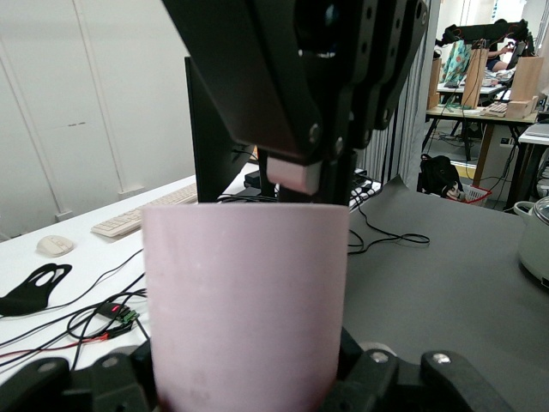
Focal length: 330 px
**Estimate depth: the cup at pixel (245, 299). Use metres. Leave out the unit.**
0.078

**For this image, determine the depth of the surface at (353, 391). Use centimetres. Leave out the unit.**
8.9

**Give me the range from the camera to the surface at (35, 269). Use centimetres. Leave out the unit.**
82.1

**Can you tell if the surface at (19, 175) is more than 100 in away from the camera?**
No.

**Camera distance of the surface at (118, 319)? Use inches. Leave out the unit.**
25.5

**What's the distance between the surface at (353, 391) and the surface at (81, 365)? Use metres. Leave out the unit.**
0.629

